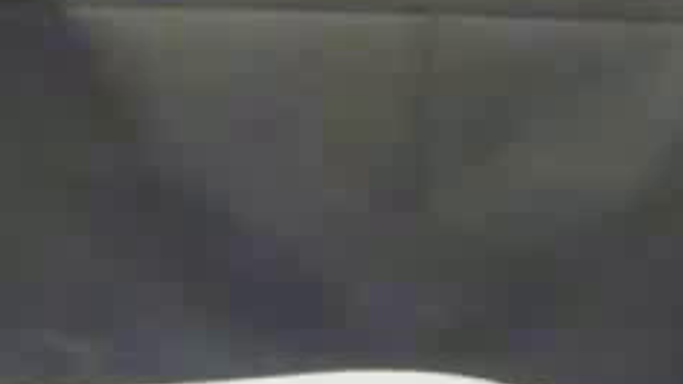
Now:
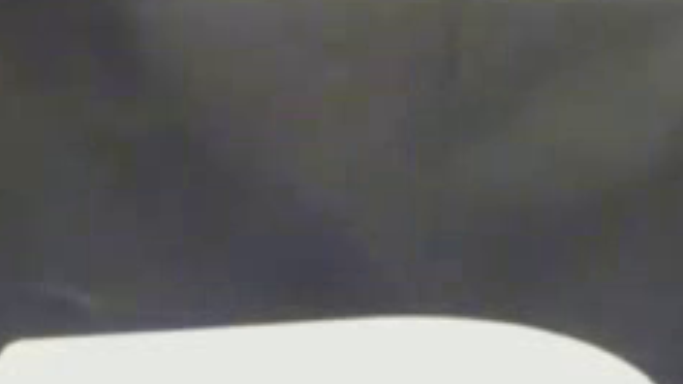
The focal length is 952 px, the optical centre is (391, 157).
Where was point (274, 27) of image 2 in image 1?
[244, 70]
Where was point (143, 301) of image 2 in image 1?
[130, 347]
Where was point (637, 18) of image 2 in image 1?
[617, 47]
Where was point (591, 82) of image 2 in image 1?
[572, 115]
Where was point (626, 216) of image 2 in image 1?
[614, 250]
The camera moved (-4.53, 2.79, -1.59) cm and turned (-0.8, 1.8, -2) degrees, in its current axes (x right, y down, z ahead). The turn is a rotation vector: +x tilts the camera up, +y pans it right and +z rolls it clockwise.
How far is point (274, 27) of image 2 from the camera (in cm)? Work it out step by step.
In image 1: (244, 70)
Lens distortion: too large to triangulate
Depth: about 79.6 cm
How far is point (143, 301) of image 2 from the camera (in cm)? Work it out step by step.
In image 1: (130, 347)
Lens distortion: too large to triangulate
Depth: about 85.3 cm
